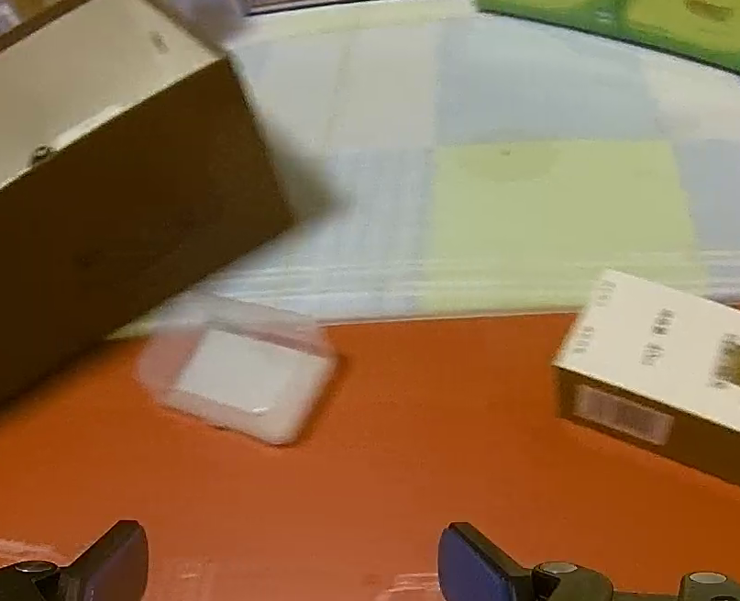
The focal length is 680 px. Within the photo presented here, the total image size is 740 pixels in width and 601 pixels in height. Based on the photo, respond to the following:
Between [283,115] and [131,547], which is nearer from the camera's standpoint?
[131,547]

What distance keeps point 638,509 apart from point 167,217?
0.876ft

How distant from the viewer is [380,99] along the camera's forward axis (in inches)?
18.48

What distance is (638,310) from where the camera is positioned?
0.272m

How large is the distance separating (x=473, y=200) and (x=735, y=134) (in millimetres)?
180

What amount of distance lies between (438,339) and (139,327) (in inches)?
6.65

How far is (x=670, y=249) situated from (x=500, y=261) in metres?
0.092

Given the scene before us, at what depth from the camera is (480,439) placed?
0.945 ft

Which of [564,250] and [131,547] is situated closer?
[131,547]

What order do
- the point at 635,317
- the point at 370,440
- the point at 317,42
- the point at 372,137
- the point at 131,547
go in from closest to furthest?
the point at 131,547 → the point at 635,317 → the point at 370,440 → the point at 372,137 → the point at 317,42

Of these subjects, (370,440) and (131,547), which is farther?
(370,440)

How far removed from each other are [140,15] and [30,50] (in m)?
0.091

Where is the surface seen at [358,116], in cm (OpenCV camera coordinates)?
(-0.7, -12.7, 46.2)

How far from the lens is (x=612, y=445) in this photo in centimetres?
27.3

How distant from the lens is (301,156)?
1.462ft

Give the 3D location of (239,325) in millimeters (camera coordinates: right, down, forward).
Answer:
(-68, 13, 357)

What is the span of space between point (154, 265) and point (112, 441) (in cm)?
9.8

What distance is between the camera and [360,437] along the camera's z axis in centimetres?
30.2

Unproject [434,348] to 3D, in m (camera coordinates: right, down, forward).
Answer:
(0.031, 0.022, 0.326)

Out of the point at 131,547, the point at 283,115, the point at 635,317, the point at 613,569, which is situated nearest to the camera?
the point at 131,547

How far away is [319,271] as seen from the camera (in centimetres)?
37.2

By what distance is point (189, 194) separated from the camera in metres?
0.347

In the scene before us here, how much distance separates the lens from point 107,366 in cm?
36.2
